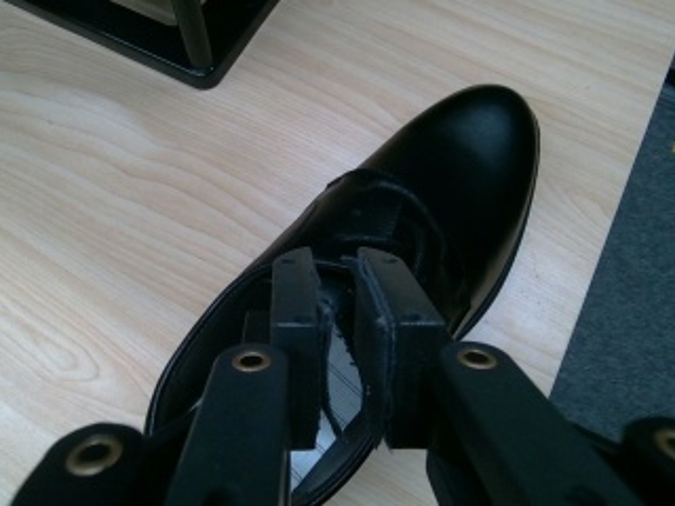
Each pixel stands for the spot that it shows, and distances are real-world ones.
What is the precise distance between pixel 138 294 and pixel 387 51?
234 mm

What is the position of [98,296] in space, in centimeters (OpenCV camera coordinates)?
(-13.8, 2.5, 25.3)

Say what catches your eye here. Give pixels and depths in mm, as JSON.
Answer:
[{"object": "upright shoe", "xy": [465, 171], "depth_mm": 227}]

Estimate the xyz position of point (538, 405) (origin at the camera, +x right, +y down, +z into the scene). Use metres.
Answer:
(0.026, 0.020, 0.061)

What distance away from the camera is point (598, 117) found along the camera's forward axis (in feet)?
1.053

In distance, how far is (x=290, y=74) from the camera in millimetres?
315

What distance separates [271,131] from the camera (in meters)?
0.299

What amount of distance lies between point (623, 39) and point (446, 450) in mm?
377

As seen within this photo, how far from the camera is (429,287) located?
184 mm

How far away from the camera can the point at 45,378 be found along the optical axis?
23.6 cm

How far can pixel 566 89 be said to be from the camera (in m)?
0.326

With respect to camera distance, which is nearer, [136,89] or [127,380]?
[127,380]

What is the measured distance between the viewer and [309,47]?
0.323m

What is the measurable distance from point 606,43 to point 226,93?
0.271 m

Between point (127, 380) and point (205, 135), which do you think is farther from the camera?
point (205, 135)

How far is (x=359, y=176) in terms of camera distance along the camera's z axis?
0.203 metres

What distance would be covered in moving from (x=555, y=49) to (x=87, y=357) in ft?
1.204

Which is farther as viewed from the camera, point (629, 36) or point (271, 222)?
point (629, 36)
